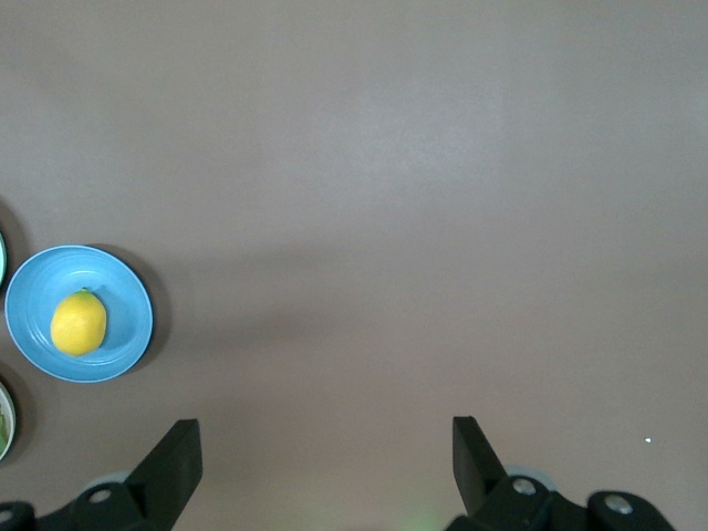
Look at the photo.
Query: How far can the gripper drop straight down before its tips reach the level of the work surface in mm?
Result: I'd estimate 454 mm.
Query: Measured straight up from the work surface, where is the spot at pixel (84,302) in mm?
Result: It's 41 mm up.
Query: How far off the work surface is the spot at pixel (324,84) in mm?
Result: Its height is 0 mm.
